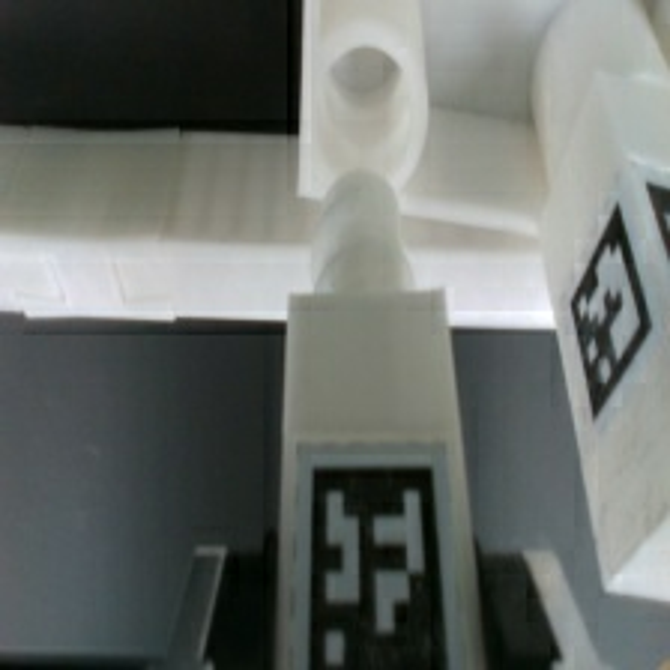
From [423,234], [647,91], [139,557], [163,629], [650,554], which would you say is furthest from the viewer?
[163,629]

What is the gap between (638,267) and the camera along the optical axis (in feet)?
0.326

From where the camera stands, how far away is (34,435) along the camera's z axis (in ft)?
0.826

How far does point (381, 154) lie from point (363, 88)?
0.018 m

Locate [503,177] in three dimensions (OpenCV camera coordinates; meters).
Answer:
(0.051, -0.026, 0.146)

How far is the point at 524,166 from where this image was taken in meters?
0.148

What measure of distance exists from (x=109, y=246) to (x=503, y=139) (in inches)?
4.93

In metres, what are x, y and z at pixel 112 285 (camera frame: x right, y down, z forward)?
(-0.073, -0.008, 0.151)

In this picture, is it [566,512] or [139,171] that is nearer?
[139,171]

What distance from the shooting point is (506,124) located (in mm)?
155

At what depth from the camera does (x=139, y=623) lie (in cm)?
36.8

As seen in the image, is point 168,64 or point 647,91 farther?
point 168,64

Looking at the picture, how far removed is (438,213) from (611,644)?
329 mm

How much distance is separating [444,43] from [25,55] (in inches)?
5.20

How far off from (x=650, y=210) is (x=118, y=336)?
0.662ft

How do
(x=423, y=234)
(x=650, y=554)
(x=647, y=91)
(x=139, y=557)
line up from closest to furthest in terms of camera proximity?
(x=650, y=554), (x=647, y=91), (x=423, y=234), (x=139, y=557)

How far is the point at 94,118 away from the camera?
160 mm

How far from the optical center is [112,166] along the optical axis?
0.156 metres

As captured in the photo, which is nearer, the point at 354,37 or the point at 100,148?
the point at 354,37

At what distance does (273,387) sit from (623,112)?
0.159 metres

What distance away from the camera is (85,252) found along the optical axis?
146 millimetres

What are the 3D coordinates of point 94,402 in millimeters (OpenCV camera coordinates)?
(-122, 20, 237)

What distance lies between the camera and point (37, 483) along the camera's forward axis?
0.274 m
